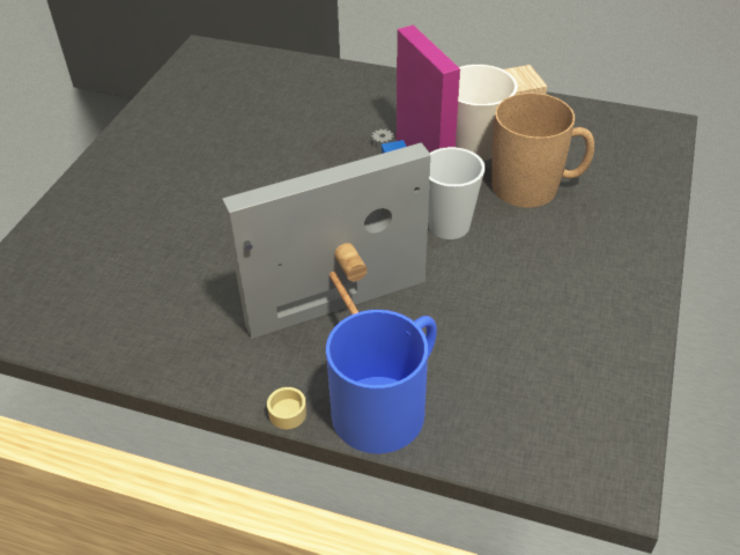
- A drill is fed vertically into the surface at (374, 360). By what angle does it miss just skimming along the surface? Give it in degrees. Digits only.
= 0
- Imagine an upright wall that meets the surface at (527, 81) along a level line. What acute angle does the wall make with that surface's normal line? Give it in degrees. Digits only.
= 0
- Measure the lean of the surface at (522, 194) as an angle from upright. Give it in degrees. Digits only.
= 6
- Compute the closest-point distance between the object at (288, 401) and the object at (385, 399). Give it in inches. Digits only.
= 1
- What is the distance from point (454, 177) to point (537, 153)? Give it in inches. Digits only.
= 4
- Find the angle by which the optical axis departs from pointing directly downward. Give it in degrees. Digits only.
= 45
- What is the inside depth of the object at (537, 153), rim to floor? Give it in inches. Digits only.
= 4
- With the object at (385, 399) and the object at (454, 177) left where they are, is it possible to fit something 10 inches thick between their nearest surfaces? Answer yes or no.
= No
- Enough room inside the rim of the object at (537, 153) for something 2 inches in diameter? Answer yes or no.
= Yes
